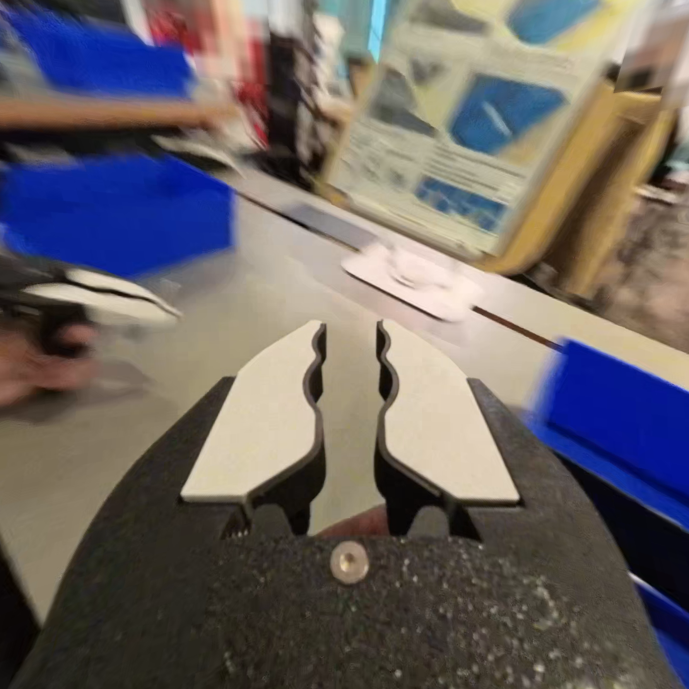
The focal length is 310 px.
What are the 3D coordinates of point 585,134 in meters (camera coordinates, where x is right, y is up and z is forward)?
(0.274, 0.238, 0.347)

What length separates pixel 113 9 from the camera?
2.945 m

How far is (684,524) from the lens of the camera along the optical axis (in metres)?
0.290

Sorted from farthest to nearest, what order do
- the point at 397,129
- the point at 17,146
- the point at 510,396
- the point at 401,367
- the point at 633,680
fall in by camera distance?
the point at 17,146, the point at 397,129, the point at 510,396, the point at 401,367, the point at 633,680

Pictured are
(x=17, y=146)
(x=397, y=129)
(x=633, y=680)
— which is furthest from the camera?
(x=17, y=146)

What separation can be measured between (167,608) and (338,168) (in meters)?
0.553

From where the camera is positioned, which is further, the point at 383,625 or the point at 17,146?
the point at 17,146

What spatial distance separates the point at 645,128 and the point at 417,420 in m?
1.686

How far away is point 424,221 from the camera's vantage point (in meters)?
0.436

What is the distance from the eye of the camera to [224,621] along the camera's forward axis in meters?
0.043

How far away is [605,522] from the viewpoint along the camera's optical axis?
24.2 cm

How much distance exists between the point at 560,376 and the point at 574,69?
0.349 metres

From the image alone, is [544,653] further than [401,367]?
No

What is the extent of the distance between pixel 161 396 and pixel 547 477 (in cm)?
36.1

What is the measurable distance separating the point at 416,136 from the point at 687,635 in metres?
0.573

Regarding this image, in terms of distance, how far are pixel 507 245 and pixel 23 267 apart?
0.494 meters

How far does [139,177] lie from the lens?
1.936 feet

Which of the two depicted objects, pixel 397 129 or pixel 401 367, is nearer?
pixel 401 367

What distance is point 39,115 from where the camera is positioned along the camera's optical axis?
1.971 feet

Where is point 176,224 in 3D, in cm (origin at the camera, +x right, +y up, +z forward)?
(-25.1, 18.0, 48.0)

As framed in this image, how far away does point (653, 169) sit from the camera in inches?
55.05

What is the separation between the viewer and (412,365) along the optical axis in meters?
0.098

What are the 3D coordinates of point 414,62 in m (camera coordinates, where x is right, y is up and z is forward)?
(0.098, 0.391, 0.434)
